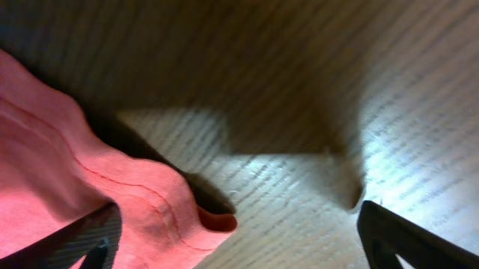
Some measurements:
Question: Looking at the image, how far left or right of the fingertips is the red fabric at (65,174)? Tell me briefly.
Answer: Estimate: 6.0 centimetres left.

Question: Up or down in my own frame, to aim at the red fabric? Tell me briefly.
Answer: Up, in the image.

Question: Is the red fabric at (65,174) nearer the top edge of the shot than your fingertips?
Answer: Yes.

